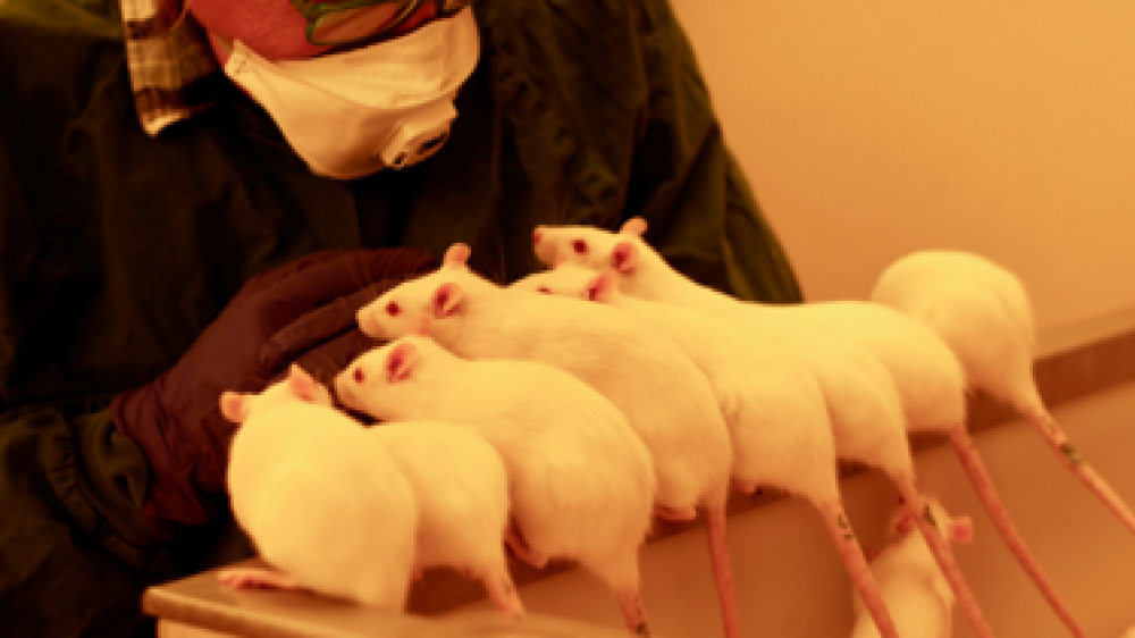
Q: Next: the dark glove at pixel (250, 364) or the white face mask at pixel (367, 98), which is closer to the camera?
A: The dark glove
